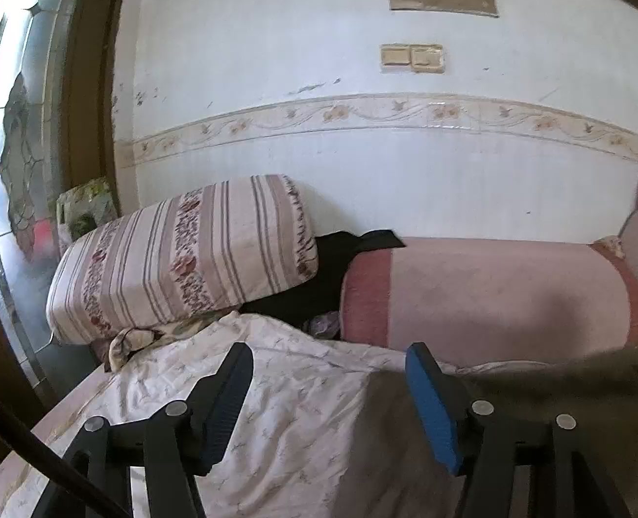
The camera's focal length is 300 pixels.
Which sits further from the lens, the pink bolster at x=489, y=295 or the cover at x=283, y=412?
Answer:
The pink bolster is further.
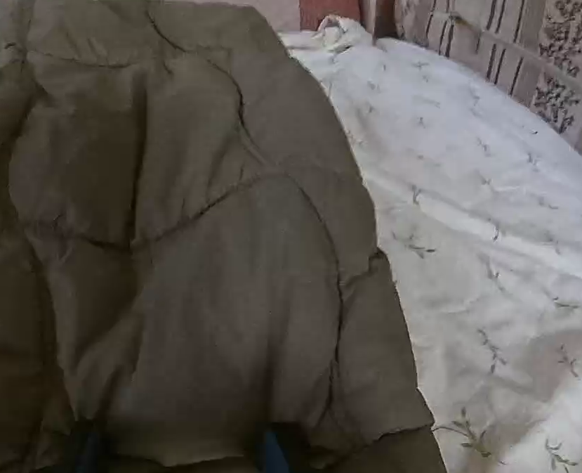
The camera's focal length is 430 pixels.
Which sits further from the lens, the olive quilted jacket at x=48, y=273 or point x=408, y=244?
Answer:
Point x=408, y=244 is further.
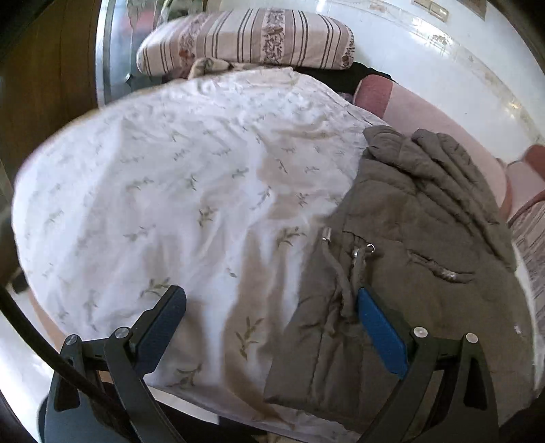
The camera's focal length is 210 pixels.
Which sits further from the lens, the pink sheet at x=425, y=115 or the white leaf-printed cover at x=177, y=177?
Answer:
The pink sheet is further.
